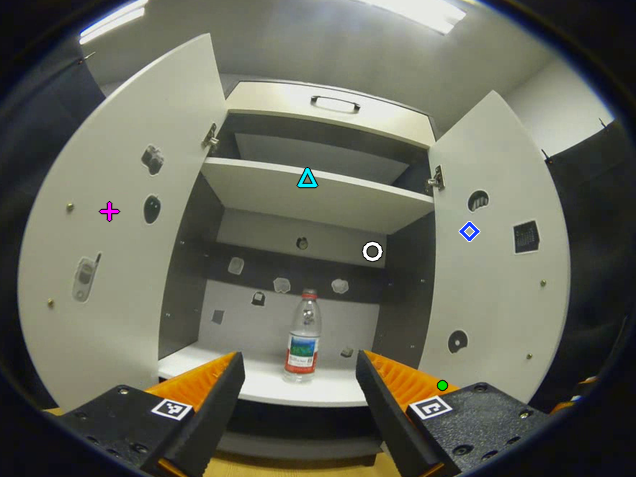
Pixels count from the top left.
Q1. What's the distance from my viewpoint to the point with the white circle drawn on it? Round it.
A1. approx. 59 centimetres

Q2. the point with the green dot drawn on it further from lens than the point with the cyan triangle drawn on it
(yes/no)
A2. no

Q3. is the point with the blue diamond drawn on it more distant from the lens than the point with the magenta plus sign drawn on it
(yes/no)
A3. yes

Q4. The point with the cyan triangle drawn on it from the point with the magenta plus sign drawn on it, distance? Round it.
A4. approx. 32 centimetres

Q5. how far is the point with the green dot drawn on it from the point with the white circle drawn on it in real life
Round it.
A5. approx. 52 centimetres

